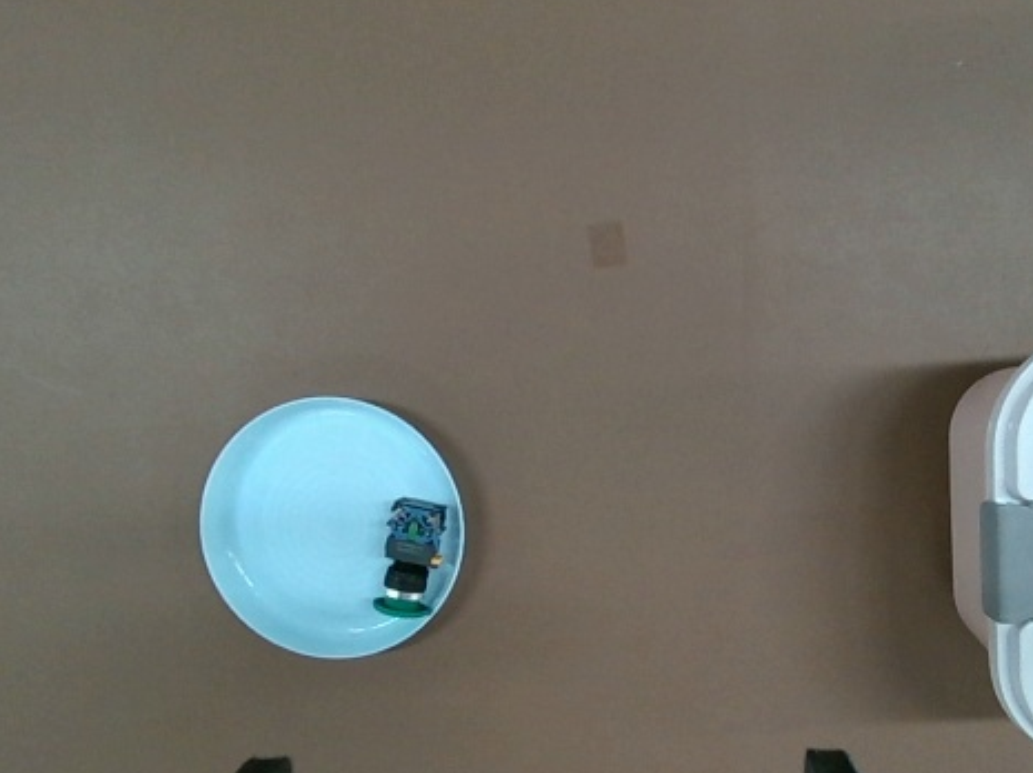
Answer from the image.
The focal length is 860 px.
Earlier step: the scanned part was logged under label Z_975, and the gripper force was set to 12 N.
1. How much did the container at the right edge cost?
Can't tell from the photo
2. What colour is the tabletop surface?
Brown
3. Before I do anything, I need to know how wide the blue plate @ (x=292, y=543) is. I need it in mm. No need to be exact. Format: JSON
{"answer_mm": 184}
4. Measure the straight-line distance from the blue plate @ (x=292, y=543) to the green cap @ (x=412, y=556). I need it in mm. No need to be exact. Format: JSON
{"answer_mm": 98}
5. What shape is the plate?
The plate is round.
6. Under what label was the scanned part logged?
Z_975
